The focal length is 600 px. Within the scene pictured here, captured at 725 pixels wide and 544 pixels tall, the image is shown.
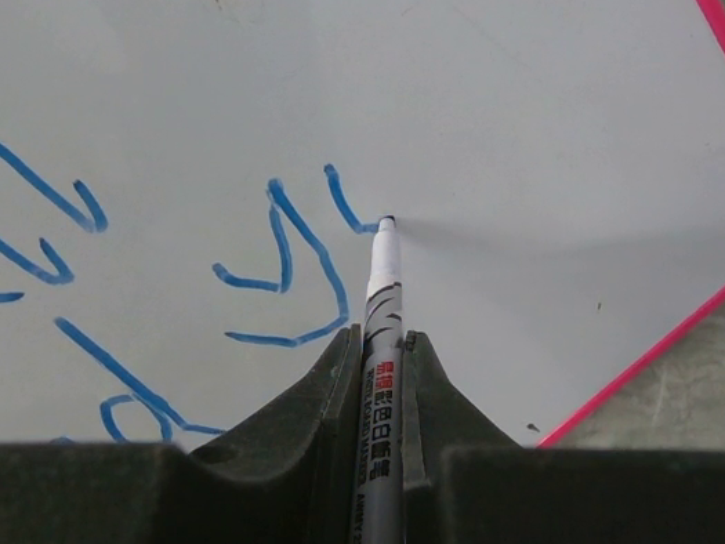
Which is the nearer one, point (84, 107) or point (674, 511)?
point (674, 511)

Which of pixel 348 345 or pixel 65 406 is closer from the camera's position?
pixel 348 345

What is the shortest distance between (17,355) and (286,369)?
0.266 ft

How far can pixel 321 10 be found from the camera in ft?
0.500

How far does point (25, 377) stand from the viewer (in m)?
0.192

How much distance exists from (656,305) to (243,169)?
17.3 cm

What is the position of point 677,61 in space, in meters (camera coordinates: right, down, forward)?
(0.099, -0.066, 0.179)

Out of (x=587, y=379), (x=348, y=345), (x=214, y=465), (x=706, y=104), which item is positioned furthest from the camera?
(x=587, y=379)

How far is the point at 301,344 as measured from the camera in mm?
205

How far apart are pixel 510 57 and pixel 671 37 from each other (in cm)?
5.3

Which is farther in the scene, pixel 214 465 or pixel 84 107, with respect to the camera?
pixel 84 107

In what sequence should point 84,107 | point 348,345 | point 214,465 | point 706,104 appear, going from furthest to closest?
1. point 706,104
2. point 84,107
3. point 348,345
4. point 214,465

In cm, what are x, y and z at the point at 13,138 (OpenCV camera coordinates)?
(-8.7, -3.3, 15.5)

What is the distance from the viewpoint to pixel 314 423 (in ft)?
0.288

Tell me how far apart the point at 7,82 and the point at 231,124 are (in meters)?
0.052

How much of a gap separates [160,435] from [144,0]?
0.140 meters

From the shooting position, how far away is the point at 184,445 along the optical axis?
217mm

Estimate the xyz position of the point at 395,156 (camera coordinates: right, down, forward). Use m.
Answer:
(0.010, -0.034, 0.176)

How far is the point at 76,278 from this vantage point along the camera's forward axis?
0.177 meters

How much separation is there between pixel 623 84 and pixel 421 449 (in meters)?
0.150

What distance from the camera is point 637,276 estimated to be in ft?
0.744

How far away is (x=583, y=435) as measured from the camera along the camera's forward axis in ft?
0.899

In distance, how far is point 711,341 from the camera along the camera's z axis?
0.848ft
